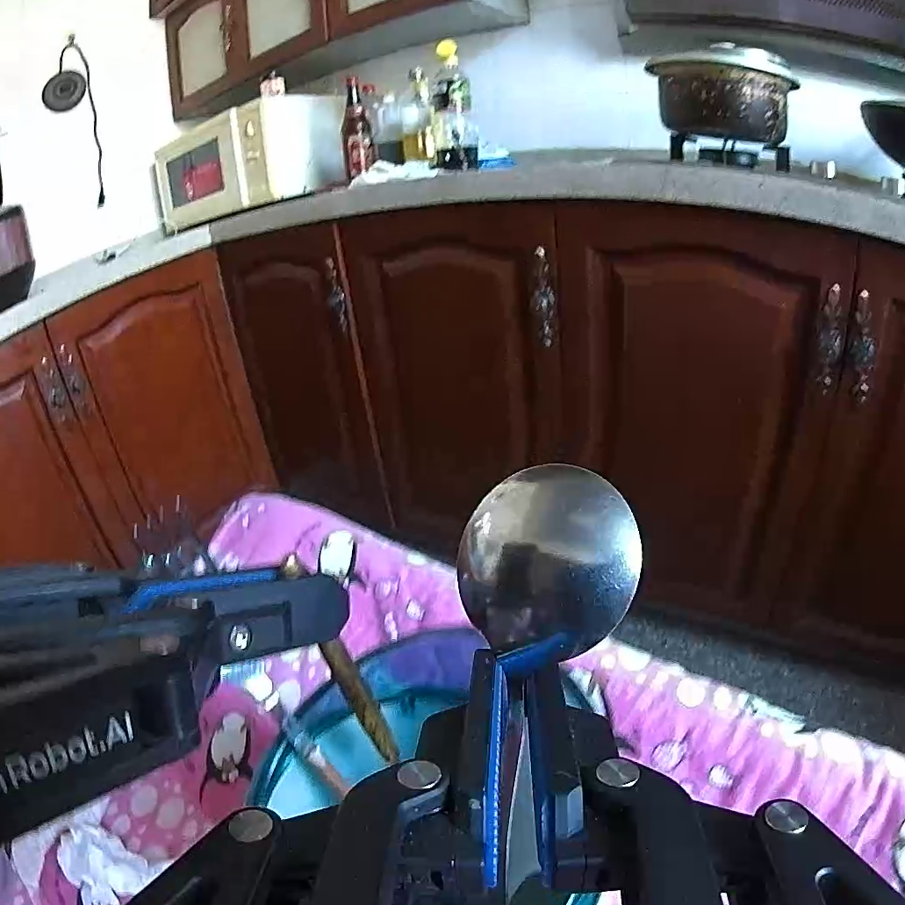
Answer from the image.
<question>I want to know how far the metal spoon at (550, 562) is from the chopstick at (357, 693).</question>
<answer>roughly 8.1 centimeters</answer>
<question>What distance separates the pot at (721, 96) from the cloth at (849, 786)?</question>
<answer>roughly 84.2 centimeters</answer>
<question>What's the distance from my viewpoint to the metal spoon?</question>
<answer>roughly 10.6 centimeters</answer>
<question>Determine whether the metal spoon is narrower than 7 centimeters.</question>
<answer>yes</answer>
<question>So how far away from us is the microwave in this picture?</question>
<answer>roughly 100.4 centimeters</answer>
